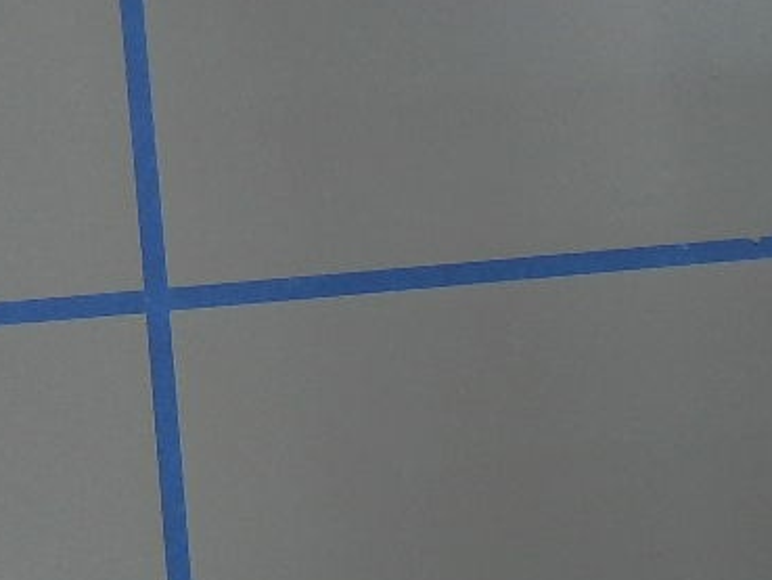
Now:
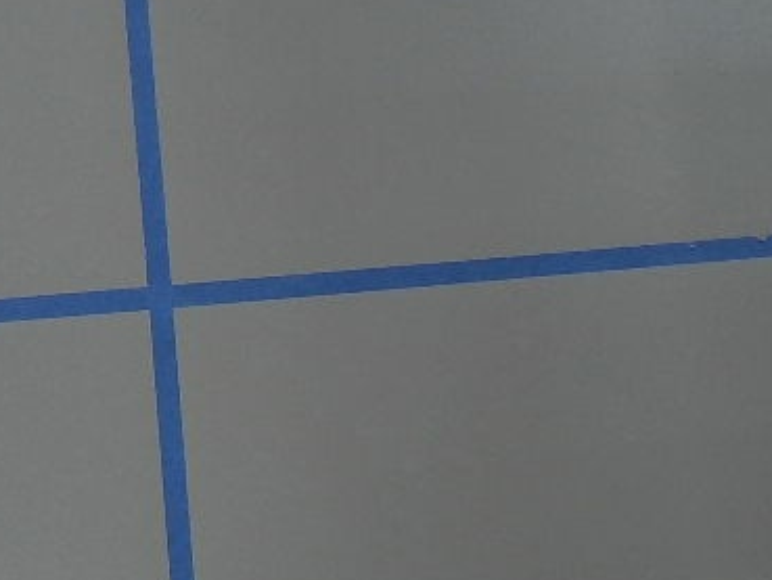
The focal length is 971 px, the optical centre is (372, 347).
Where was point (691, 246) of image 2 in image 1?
[685, 247]
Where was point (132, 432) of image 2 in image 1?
[129, 435]
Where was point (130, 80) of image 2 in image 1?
[126, 84]
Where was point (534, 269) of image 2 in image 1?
[529, 271]
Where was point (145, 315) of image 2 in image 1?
[141, 318]
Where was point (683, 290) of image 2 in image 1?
[677, 291]
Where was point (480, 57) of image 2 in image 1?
[474, 60]
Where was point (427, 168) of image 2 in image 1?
[423, 171]
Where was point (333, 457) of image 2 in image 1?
[330, 459]
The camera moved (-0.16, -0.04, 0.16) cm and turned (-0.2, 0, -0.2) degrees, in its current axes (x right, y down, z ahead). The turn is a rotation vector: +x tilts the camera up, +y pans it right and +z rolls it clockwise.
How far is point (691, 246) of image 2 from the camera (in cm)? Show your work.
Match in image 1: (685, 247)
Lens distortion: small
Without the rotation = (685, 247) rotated by (0.2, 0, 0.2) degrees = (685, 245)
Disparity in x = 685 − 691 = -6 px, too small to triangulate
Depth by eye ≈ 43.6 cm
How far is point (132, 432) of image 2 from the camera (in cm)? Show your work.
Match in image 1: (129, 435)
Lens distortion: small
Without the rotation = (129, 435) rotated by (0.2, 0, 0.2) degrees = (129, 431)
Disparity in x = 129 − 132 = -3 px, too small to triangulate
Depth by eye ≈ 41.4 cm
